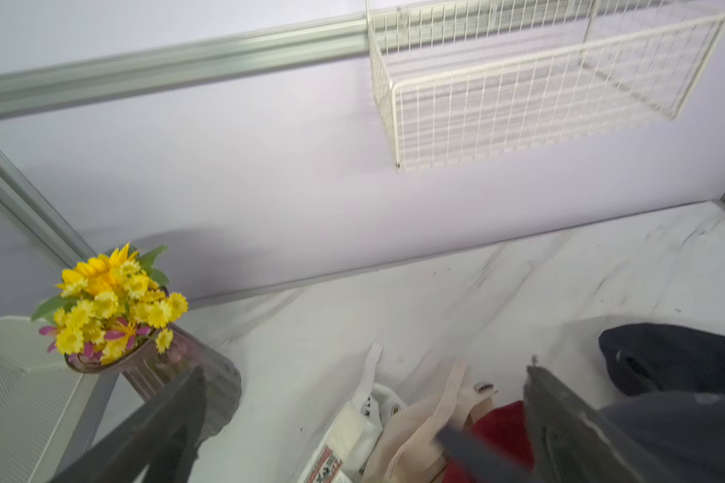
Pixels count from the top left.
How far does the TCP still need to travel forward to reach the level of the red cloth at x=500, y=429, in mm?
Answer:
138
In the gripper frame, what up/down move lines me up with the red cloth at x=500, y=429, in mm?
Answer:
261 down
